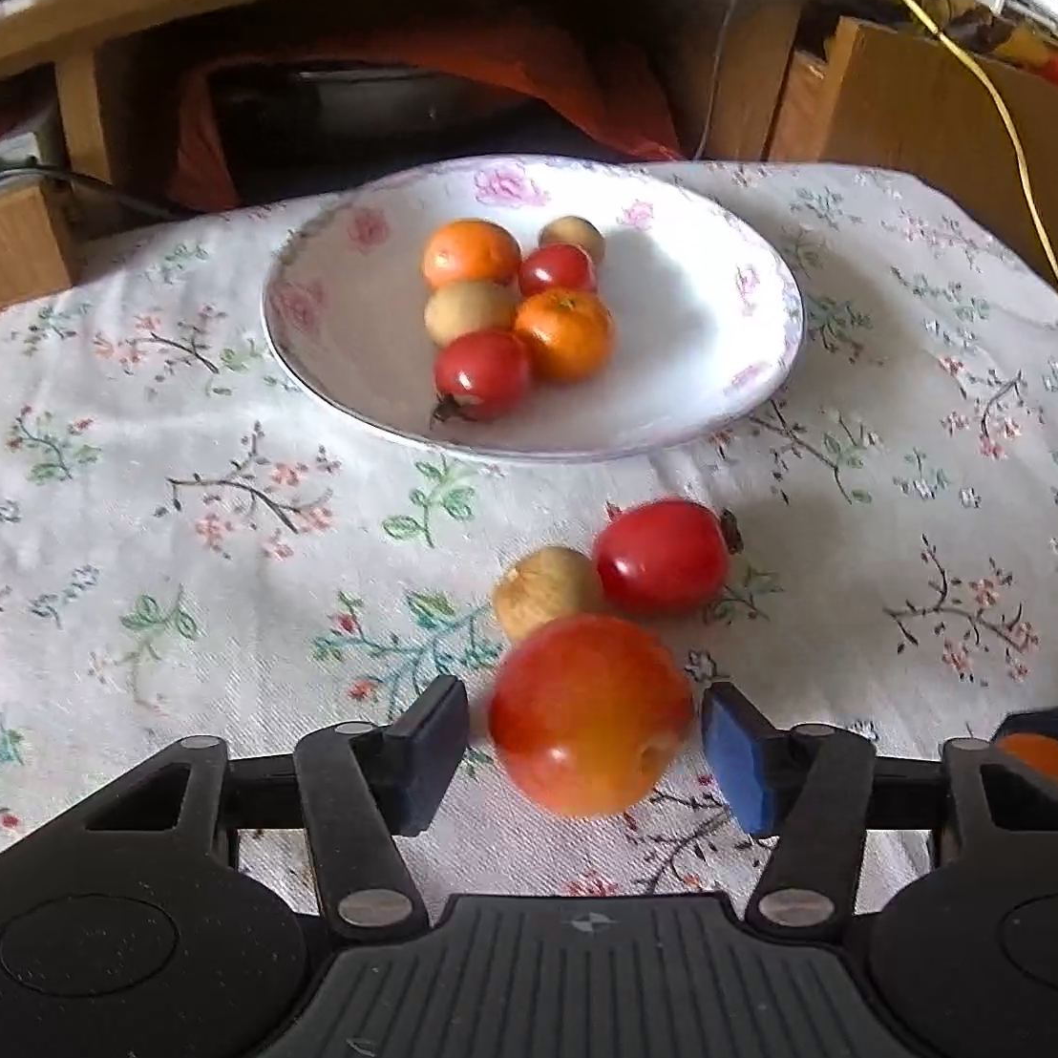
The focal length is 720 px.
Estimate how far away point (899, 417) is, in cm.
25.0
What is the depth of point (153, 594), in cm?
17.1
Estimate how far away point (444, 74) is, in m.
0.356
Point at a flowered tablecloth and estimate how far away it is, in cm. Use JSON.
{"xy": [114, 511], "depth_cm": 18.5}
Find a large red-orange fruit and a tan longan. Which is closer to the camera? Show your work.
Large red-orange fruit: pixel (592, 714), depth ≈ 12.5 cm
Tan longan: pixel (544, 588), depth ≈ 16.8 cm
Depths: 12.5 < 16.8
Closer: large red-orange fruit
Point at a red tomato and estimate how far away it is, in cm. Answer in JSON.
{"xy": [659, 558], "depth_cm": 17.6}
